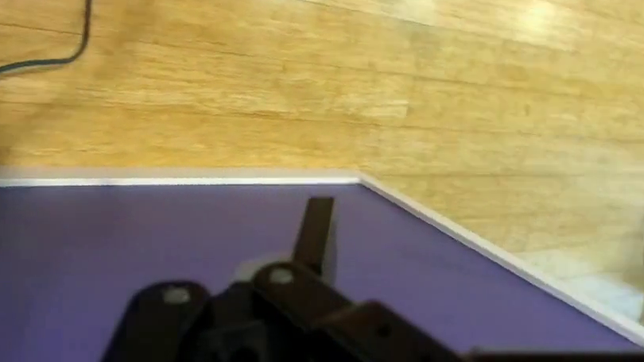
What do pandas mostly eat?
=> Pandas mostly eat bamboo.
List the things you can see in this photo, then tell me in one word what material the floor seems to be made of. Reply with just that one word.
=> Wood
Tell me how far into the scene the spot at (67, 340) sits, measured from the camera. Reply in plain English.
=> I'd say 0.62 metres.
What's the camera depth reading for the spot at (257, 122)? Reply in plain English.
=> Somewhere near 1.37 metres.
Along the viewing direction, how far away is the spot at (56, 96)? Reply in plain English.
=> The depth is 1.16 metres.
Depth reading at the spot at (360, 39)? Reply in plain English.
=> Close to 1.44 metres.
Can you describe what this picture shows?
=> Black gripper parts are seen over a purple surface with a pale edge, with a light wooden floor and a bit of dark cord beyond it.
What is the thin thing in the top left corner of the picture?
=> A dark cord
